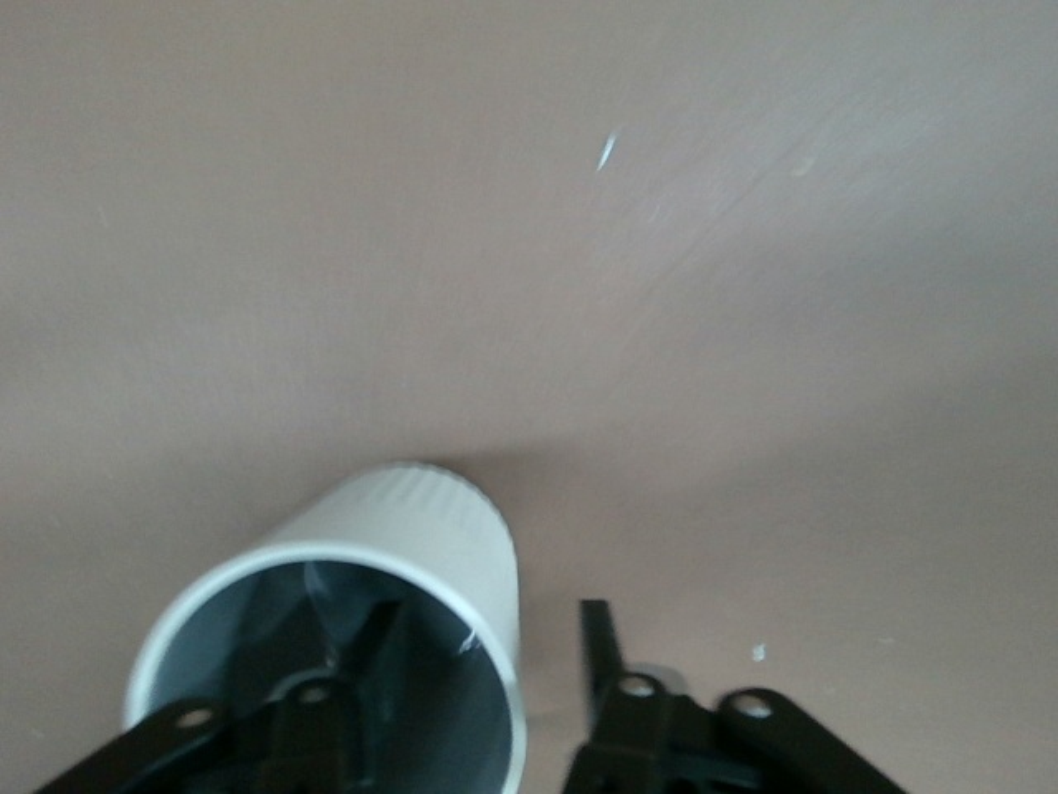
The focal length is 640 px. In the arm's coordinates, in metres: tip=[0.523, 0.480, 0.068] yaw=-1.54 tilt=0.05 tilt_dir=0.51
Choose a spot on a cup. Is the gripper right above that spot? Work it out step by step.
Cup: at (428, 530)
Going straight down, the gripper lands at: (504, 558)
Offset right in the image ≈ -0.015 m
Offset up in the image ≈ 0.027 m
Image right, in the arm's axes = (cos(yaw), sin(yaw)) = (cos(-1.54), sin(-1.54)) = (0.031, -1.000)
Image up, in the arm's axes = (-sin(yaw), cos(yaw)) = (1.000, 0.031)
Move = offset right × image right + offset up × image up = -0.015 × (0.031, -1.000) + 0.027 × (1.000, 0.031) = (0.027, 0.016) m
New position = tip + move = (0.523, 0.480) + (0.027, 0.016) = (0.550, 0.496) m
Length of the move = √(0.027² + 0.016²) = 0.031 m
Lined up (within 0.02 m)? 0.031 ≥ 0.02, so no
